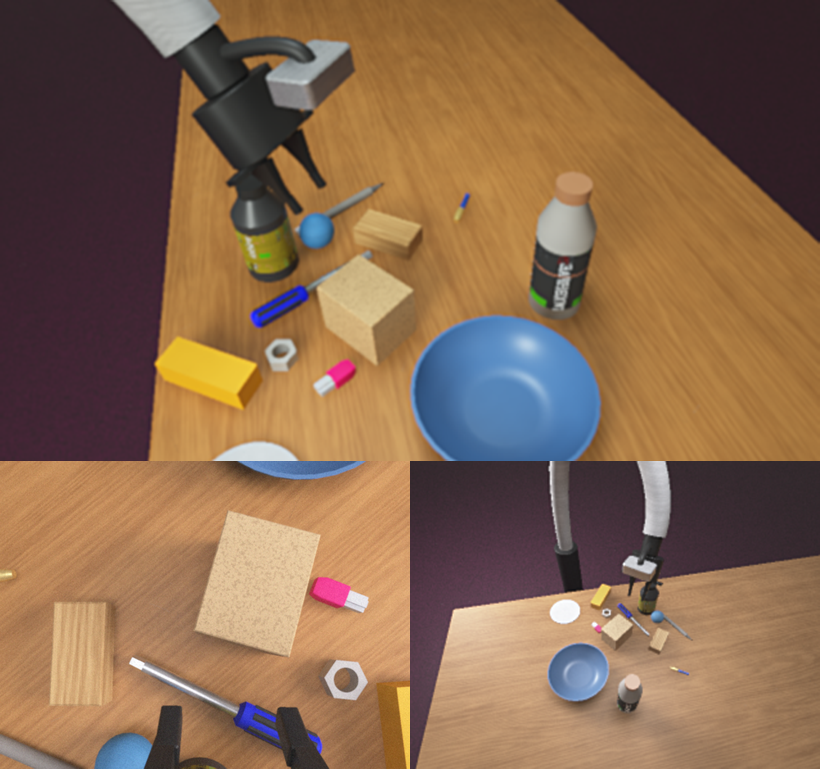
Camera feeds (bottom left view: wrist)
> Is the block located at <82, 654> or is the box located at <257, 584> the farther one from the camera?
The block
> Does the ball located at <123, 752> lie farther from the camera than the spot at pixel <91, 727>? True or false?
False
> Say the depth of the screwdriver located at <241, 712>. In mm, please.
219 millimeters
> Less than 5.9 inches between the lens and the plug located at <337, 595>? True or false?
False
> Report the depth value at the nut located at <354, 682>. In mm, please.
229 millimeters
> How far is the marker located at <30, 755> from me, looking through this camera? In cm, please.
22.6 centimeters
